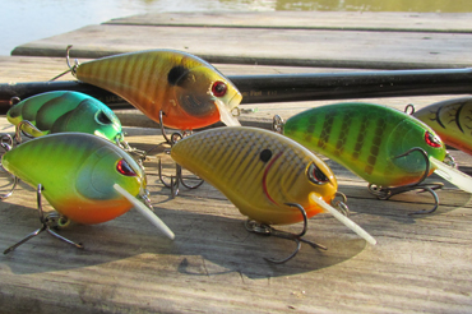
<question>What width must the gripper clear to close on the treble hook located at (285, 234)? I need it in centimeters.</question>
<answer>1.9</answer>
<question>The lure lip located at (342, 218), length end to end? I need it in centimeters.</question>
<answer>2.3</answer>
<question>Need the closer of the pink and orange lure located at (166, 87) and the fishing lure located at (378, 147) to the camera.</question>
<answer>fishing lure</answer>
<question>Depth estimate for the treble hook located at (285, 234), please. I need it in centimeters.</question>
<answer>23.1</answer>
